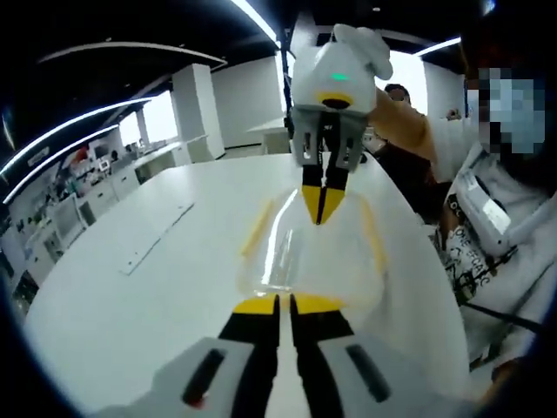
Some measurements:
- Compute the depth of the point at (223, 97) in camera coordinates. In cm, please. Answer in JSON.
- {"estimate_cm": 407.2}
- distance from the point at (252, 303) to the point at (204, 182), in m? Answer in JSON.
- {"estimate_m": 0.629}
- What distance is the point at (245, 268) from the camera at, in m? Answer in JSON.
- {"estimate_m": 0.267}
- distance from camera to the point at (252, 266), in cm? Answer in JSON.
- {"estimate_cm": 26.9}
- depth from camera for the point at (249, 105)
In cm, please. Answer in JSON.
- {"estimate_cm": 412.4}
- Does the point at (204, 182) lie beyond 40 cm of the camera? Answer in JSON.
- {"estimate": true}
